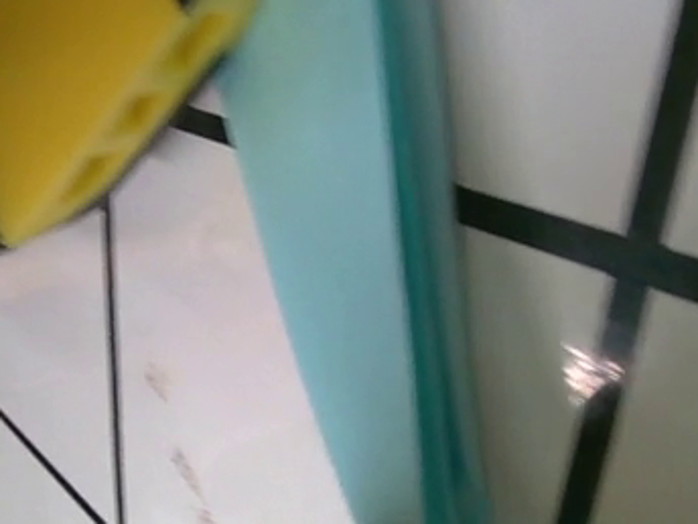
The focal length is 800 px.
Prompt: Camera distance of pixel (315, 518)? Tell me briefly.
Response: 11.9 centimeters, roughly.

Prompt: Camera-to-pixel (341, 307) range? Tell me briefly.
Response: Somewhere near 10.1 centimeters.

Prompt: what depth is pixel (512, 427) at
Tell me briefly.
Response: Maybe 8.9 centimeters.

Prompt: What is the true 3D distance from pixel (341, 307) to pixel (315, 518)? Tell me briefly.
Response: The distance is about 3.8 centimeters.

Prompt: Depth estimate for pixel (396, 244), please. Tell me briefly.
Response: 9.2 centimeters, roughly.

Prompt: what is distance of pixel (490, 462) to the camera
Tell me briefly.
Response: It's about 9.2 centimeters away.

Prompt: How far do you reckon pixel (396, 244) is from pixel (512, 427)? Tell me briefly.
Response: Approximately 2.4 centimeters.

